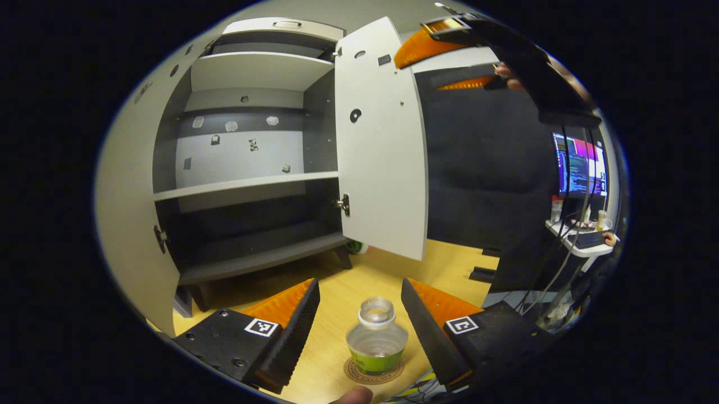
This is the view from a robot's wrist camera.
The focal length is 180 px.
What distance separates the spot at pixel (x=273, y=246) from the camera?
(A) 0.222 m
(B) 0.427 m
B
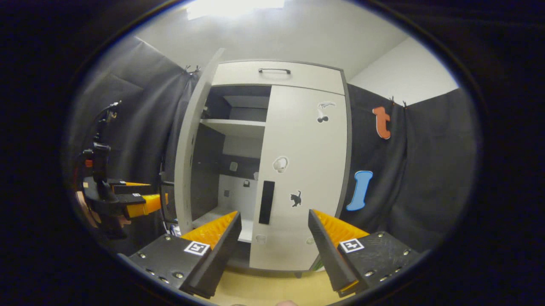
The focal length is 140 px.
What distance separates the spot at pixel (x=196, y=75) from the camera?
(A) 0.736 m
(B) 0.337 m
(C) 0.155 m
A
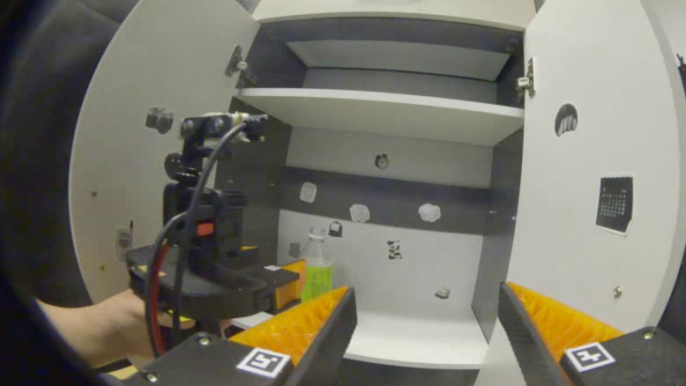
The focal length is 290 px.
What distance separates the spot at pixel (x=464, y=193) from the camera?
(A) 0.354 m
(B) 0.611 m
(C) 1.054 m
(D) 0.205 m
B
